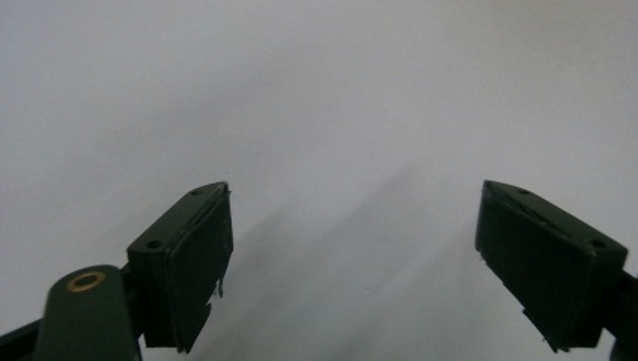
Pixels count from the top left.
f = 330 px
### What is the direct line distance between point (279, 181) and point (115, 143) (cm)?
7.2 centimetres

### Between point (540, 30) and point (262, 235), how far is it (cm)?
18.1 centimetres

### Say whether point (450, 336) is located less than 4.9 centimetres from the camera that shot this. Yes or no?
no

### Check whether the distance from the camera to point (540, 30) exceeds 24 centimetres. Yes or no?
no

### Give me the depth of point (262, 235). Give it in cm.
12.5 centimetres

